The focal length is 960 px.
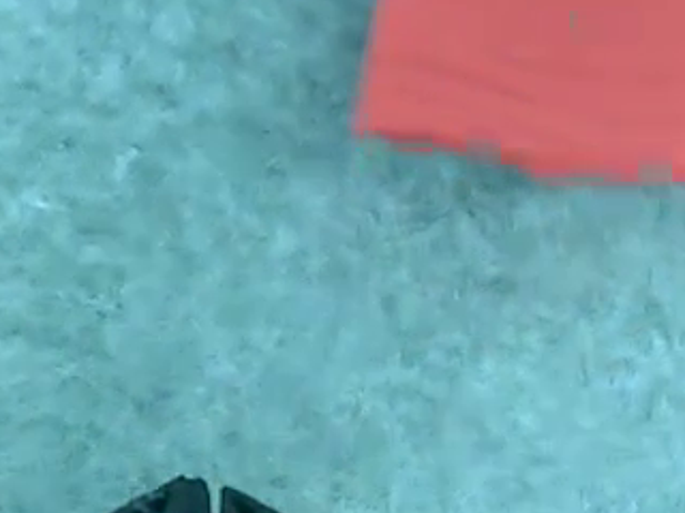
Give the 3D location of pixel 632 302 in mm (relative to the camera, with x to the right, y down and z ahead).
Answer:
(77, 13, 264)

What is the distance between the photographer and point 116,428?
24.2cm

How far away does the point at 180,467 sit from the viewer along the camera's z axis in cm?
24.7

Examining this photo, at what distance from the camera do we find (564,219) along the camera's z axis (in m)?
0.257

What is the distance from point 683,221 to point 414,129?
0.091 metres

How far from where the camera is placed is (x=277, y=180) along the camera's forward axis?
24.2 cm

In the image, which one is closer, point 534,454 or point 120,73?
point 120,73

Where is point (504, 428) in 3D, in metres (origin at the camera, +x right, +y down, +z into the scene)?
(0.044, 0.047, 0.262)

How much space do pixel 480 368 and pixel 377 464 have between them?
3.8cm

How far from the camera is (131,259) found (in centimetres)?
23.7

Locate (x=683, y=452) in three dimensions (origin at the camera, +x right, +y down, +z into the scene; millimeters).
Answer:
(95, 55, 273)

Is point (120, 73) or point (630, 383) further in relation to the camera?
point (630, 383)

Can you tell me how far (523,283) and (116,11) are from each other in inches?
4.81

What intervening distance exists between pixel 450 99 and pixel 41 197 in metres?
0.099

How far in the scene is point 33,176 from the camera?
231mm

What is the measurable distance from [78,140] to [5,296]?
0.139 feet

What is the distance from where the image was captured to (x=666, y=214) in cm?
26.2

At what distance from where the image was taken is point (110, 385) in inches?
9.47

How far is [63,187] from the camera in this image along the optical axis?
23.2 cm
